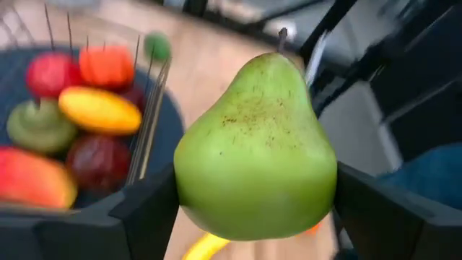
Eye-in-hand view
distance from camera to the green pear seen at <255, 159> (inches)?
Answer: 3.2
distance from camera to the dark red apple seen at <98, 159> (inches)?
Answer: 11.7
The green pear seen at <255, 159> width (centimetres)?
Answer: 6.3
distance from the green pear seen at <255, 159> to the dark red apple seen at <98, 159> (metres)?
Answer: 0.282
